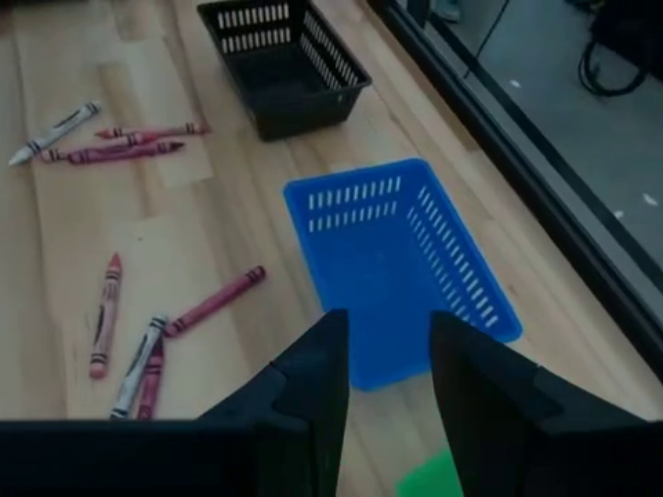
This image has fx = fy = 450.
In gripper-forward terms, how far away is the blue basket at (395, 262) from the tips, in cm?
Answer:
23.6
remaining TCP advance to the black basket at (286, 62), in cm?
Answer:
41.9
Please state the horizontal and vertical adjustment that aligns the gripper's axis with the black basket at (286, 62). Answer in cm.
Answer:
7.9 to the left, 7.6 up
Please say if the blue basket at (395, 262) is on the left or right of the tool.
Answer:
right
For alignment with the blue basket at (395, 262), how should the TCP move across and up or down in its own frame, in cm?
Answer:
2.5 to the right, 7.8 down
